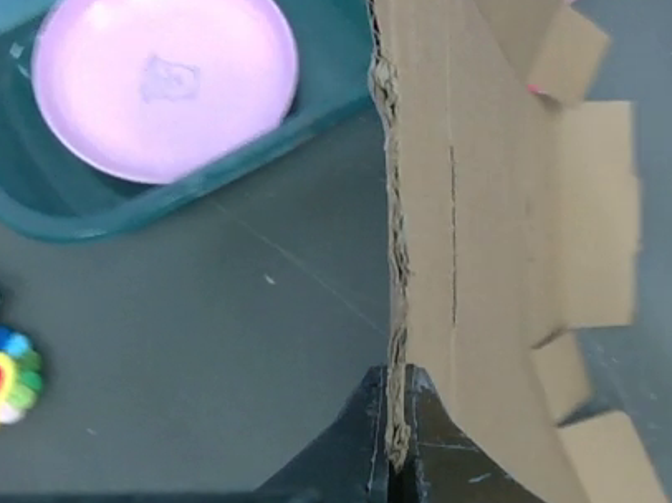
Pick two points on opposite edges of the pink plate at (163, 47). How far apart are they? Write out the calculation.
Actual span ≈ 20.0 cm
Edge pixels: (45, 121), (277, 5)
Apparent span = √((277 - 45)² + (121 - 5)²) = 259 px
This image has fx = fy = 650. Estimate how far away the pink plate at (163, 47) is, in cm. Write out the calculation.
Depth = focal length · actual span / apparent span = 650 · 20.0 / 259 = 50.2 cm
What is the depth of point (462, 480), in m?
0.083
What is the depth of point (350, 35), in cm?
55.2
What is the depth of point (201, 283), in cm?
49.5
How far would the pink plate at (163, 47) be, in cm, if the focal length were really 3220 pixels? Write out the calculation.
Depth = focal length · actual span / apparent span = 3220 · 20.0 / 259 = 248.6 cm
